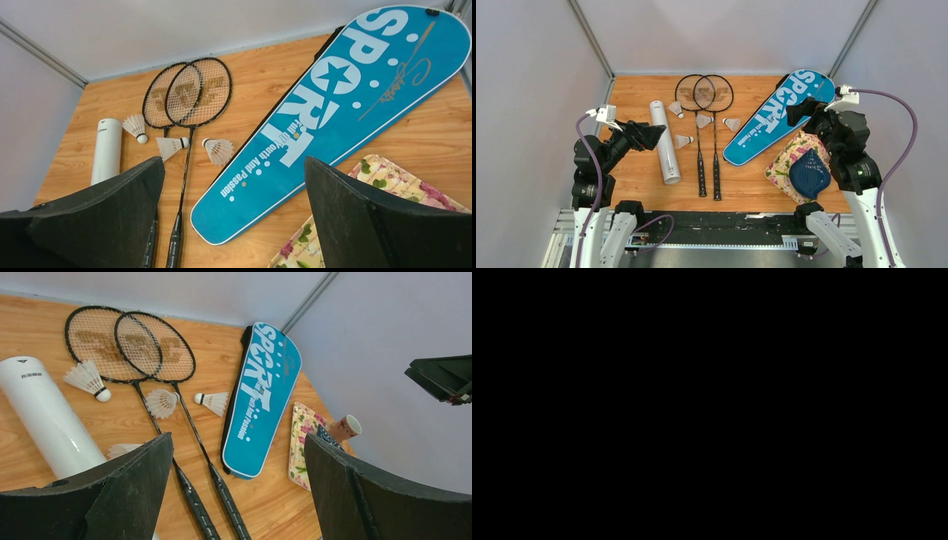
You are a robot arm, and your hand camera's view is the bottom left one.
Q: By how much, and which way, is the tube @ (47, 418) off to the side of the gripper (cm)? Leave out the unit. Count left as positive.
A: +28.9
Q: How far is it, along the gripper's heading, from the fingertips to the tube @ (47, 418) (cm)? Leave out the unit.
A: 13.2
